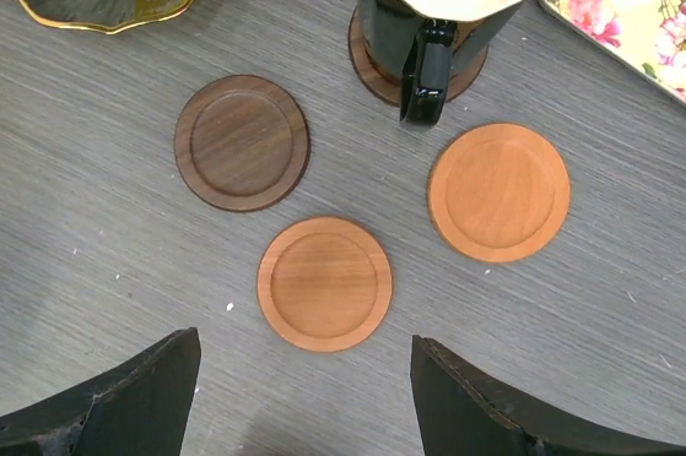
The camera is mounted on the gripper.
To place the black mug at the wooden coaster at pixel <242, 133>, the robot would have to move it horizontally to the left in the image.
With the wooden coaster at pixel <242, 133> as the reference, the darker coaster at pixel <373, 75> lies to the right in the picture.
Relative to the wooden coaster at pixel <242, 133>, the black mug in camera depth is closer.
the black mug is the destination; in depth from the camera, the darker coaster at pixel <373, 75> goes closer
